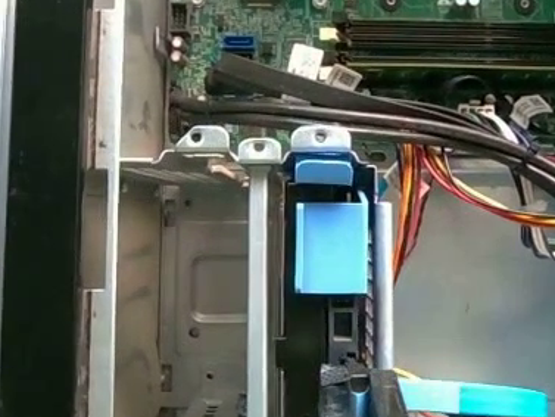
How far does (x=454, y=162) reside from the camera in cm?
32.0

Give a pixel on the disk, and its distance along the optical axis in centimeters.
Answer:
(331, 246), 16.8 centimeters

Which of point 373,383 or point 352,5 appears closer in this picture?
point 373,383

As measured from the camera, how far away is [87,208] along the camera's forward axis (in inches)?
6.24

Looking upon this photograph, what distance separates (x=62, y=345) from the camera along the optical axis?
153mm

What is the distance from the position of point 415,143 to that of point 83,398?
0.158 metres

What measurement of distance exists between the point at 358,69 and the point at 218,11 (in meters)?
0.088

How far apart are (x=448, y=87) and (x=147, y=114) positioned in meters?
0.145

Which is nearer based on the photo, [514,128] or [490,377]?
[514,128]

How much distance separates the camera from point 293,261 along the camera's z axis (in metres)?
0.171

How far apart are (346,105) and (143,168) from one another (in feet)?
0.285

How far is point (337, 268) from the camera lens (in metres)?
0.167

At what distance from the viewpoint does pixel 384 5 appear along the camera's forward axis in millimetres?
306

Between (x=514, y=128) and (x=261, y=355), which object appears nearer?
(x=261, y=355)

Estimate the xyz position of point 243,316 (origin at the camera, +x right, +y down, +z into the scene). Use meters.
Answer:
(-0.018, 0.058, 0.323)

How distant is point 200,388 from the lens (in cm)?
32.2

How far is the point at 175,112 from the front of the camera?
29.6 cm

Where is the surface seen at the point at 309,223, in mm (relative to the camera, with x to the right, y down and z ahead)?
(9, 4, 168)

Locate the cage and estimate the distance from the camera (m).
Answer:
(199, 291), 0.325 m
